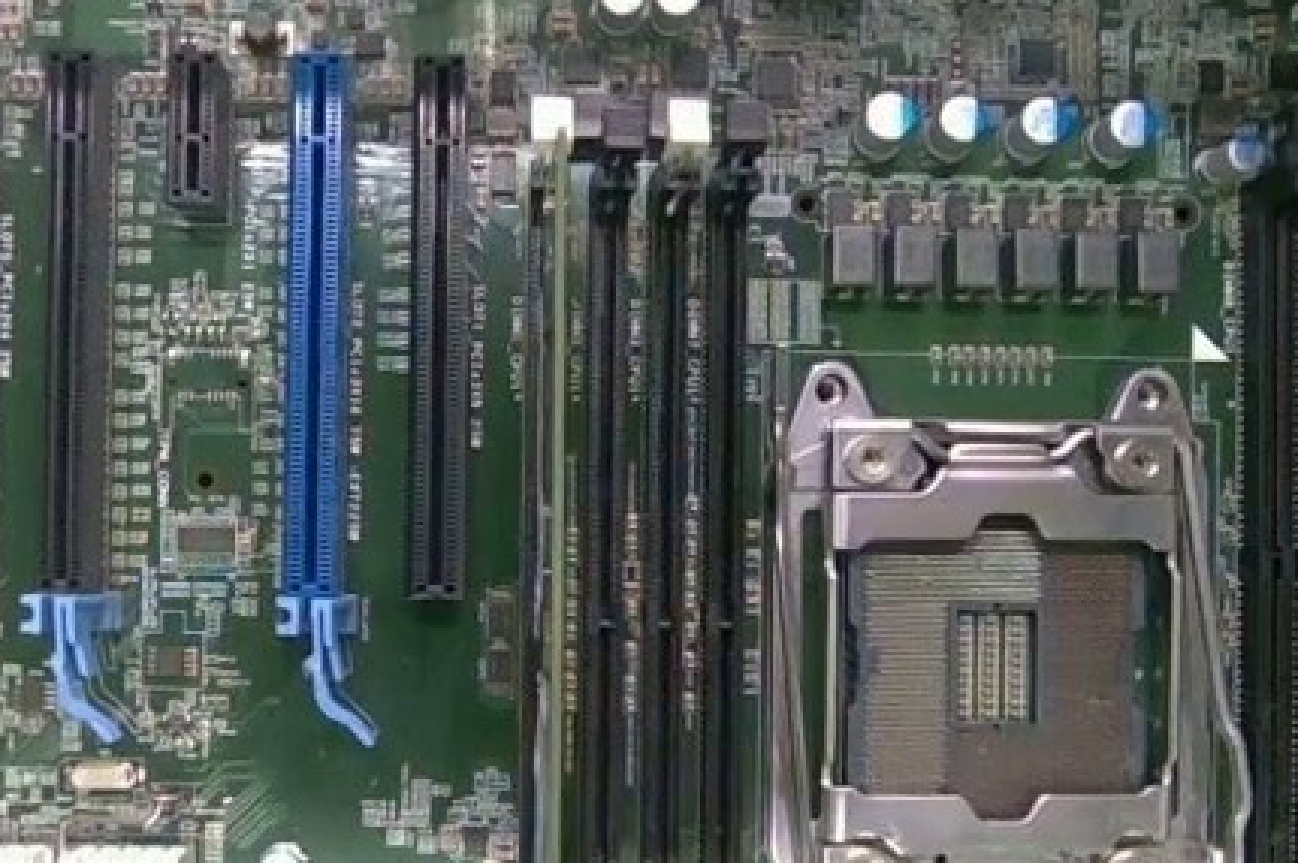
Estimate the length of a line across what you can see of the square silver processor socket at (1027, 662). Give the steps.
True size ≈ 7.9 cm
Endpoints: (767, 665), (1217, 661)
Apparent size = √((1217 − 767)² + (665 − 661)²) = 450 px
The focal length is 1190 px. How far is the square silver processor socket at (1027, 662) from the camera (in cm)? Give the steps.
Depth = focal length × true size ÷ apparent size = 1190 × 7.9 ÷ 450 = 20.9 cm
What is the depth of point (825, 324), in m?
0.207
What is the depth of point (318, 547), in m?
0.200
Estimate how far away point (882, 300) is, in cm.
20.8
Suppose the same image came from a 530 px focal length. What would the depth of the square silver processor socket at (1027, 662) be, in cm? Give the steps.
Depth = focal length × true size ÷ apparent size = 530 × 7.9 ÷ 450 = 9.3 cm
